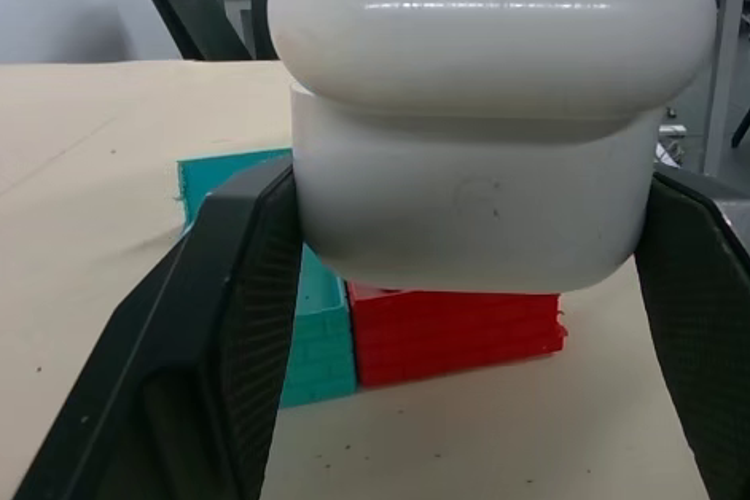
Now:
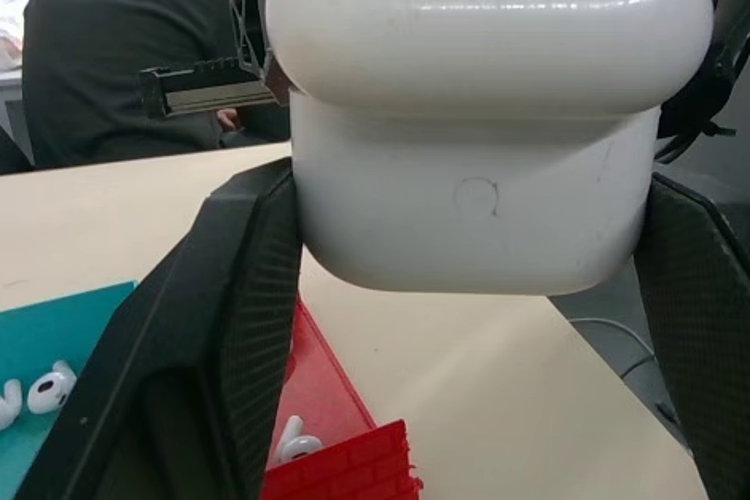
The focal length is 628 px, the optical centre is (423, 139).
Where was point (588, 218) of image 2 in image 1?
moved
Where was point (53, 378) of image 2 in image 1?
hidden
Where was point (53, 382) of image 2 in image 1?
hidden
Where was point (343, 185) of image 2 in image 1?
moved
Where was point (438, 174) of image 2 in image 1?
moved
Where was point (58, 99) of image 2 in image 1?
hidden
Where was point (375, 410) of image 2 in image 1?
hidden
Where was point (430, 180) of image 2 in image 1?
moved
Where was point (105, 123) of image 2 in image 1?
hidden
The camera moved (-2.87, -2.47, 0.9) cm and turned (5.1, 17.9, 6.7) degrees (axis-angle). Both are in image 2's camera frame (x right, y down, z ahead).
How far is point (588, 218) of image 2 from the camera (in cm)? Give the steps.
Same point in image 1: it moved, so can't triangulate
Estimated depth ≈ 8.5 cm
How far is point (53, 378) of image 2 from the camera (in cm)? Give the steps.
Same point in image 1: hidden, so can't triangulate
Estimated depth ≈ 29.1 cm
